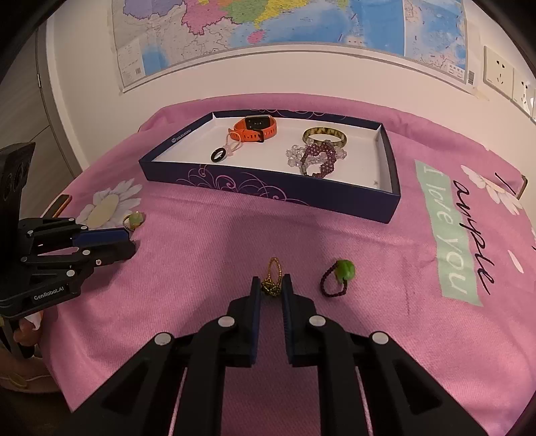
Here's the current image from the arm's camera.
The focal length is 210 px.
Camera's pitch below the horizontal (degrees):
45 deg
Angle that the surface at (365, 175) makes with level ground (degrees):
0 deg
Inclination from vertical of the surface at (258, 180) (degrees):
0 deg
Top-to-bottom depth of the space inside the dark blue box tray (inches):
1.1 in
